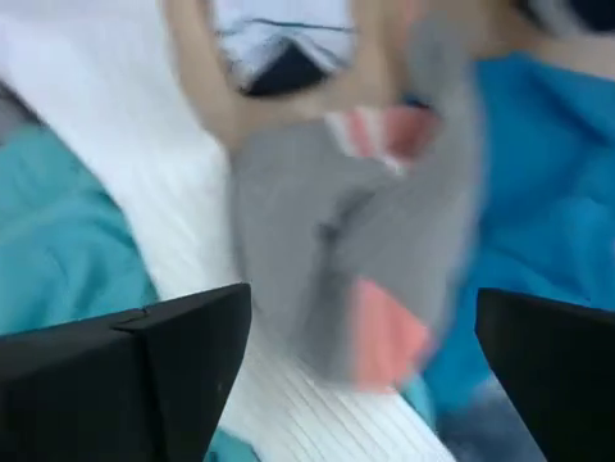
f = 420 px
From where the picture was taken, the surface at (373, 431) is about 21 cm away.
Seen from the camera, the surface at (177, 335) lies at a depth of 7 cm.
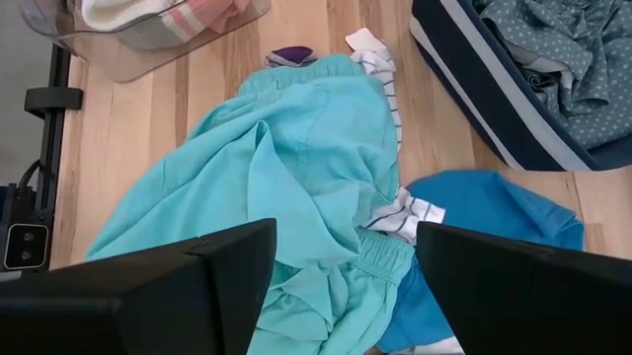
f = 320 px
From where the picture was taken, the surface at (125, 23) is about 32 cm away.
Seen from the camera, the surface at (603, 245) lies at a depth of 39 cm.
